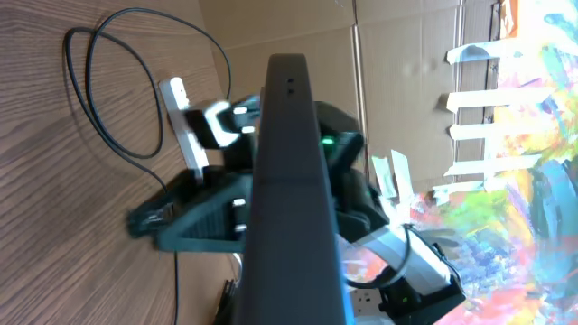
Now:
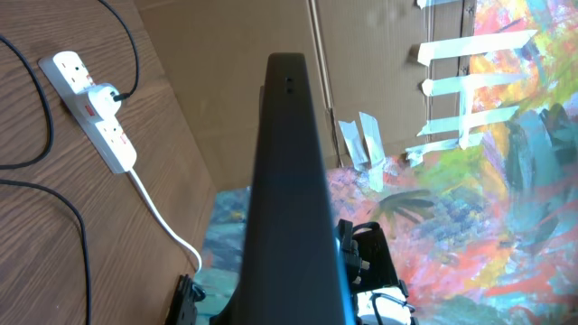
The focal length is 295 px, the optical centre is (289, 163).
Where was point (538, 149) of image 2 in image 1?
[562, 197]
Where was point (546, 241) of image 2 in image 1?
[576, 296]
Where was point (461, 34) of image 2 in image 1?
[485, 87]
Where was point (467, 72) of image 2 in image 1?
[491, 121]
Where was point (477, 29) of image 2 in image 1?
[500, 84]
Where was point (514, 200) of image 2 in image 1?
[540, 248]
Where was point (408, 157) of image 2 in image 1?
[435, 195]
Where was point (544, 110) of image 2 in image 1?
[566, 160]
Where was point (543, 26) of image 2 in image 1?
[560, 85]
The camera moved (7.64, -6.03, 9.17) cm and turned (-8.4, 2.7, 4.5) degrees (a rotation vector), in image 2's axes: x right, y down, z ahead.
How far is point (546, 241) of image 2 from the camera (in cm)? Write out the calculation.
In image 1: (576, 296)
Lens distortion: small
Corrected for the turn = (576, 296) rotated by (8.4, -2.7, -4.5) degrees = (545, 223)
Shift in y = 223 - 241 = -18 px
Pixels from centre = 223 - 163 = 60 px
Depth = (focal length * move down - pixels from centre * move ahead) / shift = (295 * (-6.03) - 60 * 9.17) / (-18) = (-1778.85 - 550.2) / (-18) = -2329.05 / (-18) = 129.4 cm
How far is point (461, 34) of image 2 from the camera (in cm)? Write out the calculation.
In image 1: (485, 87)
Lens distortion: small
Corrected for the turn = (485, 87) rotated by (8.4, -2.7, -4.5) degrees = (467, 26)
Shift in y = 26 - 34 = -8 px, too small to triangulate
Estimated depth ~ 81.7 cm
